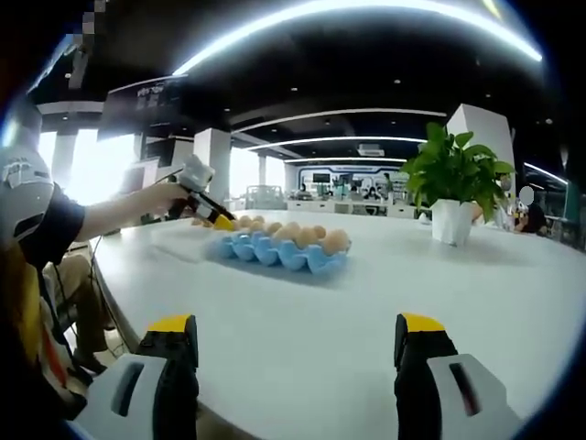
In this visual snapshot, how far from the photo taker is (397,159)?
5179 mm

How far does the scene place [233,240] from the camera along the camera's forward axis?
36.5 cm

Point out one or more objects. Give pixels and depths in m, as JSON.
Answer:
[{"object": "tray", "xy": [275, 252], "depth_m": 0.306}, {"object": "pot", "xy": [455, 222], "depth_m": 0.424}]

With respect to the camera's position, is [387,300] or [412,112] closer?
[387,300]

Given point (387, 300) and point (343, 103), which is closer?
point (387, 300)

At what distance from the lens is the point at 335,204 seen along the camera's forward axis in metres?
2.976

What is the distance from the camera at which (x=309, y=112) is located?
3.507 meters

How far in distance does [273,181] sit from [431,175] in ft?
17.561

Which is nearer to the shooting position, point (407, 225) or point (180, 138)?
point (407, 225)

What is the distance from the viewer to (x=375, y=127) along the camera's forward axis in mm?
4001

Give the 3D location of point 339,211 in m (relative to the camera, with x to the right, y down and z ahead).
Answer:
(0.669, -0.240, 3.094)

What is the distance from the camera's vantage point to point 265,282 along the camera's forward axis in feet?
0.865

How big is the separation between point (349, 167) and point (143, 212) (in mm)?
5765

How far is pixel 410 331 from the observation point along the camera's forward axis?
0.230 ft

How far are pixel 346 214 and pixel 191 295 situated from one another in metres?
1.040

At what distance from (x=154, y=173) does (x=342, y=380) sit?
1.177m

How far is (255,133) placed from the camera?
4.718 m

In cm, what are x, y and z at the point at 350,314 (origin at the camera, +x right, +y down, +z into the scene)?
(5.5, 9.5, 18.5)
